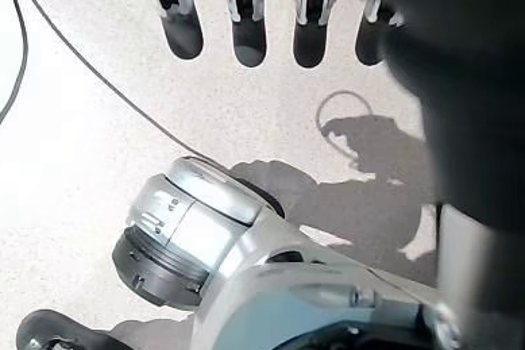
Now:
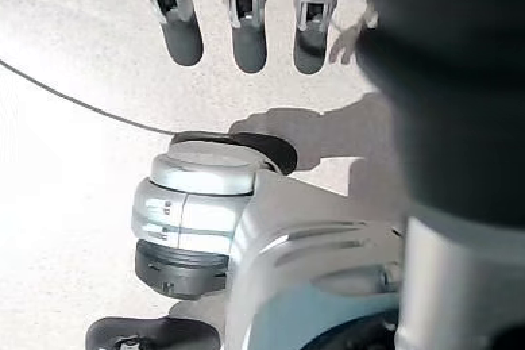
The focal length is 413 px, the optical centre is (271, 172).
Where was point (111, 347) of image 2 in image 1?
[44, 343]
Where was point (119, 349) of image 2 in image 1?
[51, 348]
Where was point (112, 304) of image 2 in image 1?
[57, 303]
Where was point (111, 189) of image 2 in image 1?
[105, 188]
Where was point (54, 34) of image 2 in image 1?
[111, 31]
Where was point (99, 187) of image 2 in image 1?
[94, 181]
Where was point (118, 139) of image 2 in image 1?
[130, 143]
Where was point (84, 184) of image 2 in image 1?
[81, 174]
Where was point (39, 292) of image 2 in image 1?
out of view
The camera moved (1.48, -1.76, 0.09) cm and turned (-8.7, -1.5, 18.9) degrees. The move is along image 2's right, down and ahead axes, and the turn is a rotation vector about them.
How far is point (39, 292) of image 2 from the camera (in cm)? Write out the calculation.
Match in image 1: out of view, so can't triangulate
Estimated depth ≈ 57.5 cm
